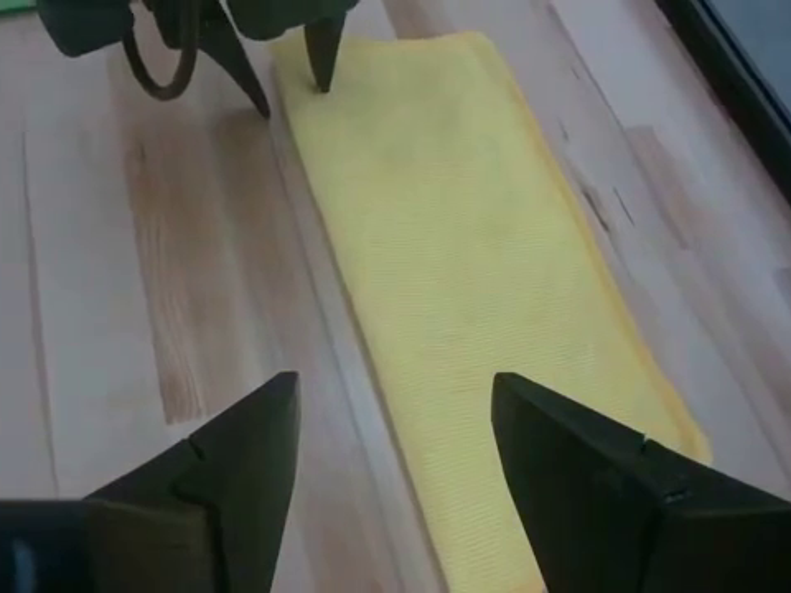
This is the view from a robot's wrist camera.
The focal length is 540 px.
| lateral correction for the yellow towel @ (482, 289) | right |
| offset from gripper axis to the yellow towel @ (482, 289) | 2.4 inches right and 1.4 inches down |
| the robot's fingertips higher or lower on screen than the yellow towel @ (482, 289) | lower |
